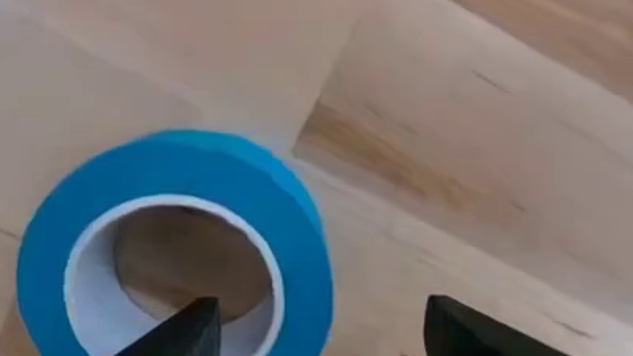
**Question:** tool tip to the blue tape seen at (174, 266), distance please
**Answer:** 41 mm.

